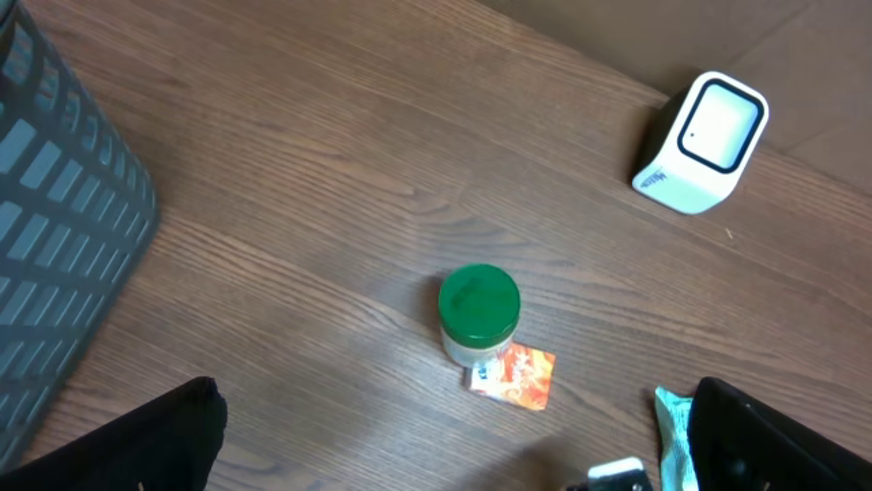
The gripper is, relative to the orange packet @ [512, 379] in this image, on the left.
As viewed by the camera, the gripper fingers sit, relative to the green-lidded jar @ [480, 295], on the left.
The green-lidded jar @ [480, 295] is the target; the vertical direction the orange packet @ [512, 379] needs to travel in the image is up.
